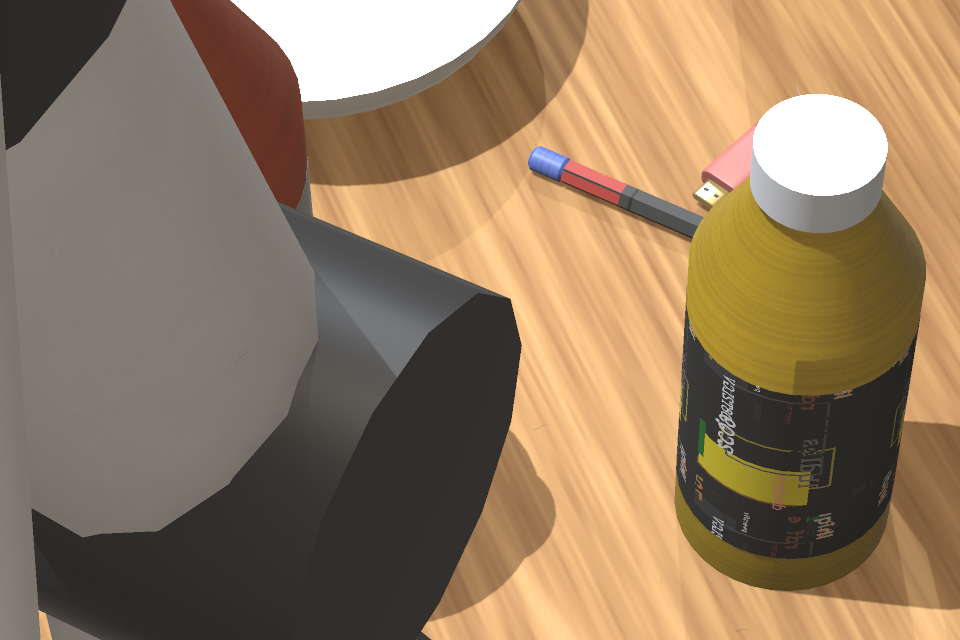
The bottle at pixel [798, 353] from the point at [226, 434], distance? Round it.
8 in.
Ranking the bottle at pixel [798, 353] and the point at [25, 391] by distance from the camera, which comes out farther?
The bottle at pixel [798, 353].
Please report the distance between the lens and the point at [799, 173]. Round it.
27 in.
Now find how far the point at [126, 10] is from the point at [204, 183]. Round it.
2 in.
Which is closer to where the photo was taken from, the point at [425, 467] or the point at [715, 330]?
The point at [425, 467].
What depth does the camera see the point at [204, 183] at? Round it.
19 in.
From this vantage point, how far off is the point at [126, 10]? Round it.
17 in.
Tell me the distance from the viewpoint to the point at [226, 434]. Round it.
21 in.
